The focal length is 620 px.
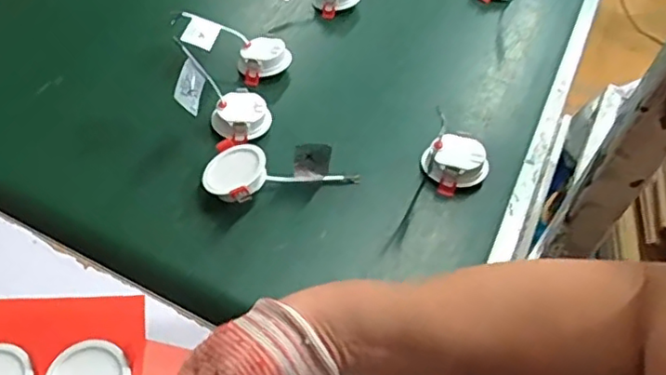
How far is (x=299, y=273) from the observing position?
61.7 cm

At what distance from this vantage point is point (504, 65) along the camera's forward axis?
36.83 inches

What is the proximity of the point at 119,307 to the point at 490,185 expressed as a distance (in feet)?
1.435

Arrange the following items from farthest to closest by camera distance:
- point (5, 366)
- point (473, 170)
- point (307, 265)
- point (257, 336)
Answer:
point (473, 170), point (307, 265), point (5, 366), point (257, 336)

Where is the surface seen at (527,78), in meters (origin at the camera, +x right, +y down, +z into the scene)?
(0.262, -0.150, 0.907)

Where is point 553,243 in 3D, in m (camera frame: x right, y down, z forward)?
(0.162, 0.042, 0.497)

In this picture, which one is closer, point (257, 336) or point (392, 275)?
point (257, 336)

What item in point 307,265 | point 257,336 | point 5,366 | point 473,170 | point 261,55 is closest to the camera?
point 257,336

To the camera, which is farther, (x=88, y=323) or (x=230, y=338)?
(x=88, y=323)

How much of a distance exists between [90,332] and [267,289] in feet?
0.577

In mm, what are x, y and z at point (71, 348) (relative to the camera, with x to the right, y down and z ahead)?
(-223, 138, 499)

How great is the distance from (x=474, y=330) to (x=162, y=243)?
36.5 centimetres

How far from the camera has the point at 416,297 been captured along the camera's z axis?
0.384 meters

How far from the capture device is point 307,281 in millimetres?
615

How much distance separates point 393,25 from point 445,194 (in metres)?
0.357

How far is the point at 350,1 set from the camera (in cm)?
96.3

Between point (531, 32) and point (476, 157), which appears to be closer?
point (476, 157)

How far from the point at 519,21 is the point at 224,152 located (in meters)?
0.561

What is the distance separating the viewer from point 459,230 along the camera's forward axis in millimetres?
705

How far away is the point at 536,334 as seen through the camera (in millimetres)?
371

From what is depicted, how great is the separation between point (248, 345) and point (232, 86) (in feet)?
1.684

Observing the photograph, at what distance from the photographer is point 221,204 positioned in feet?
2.148

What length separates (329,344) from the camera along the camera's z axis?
0.387 meters
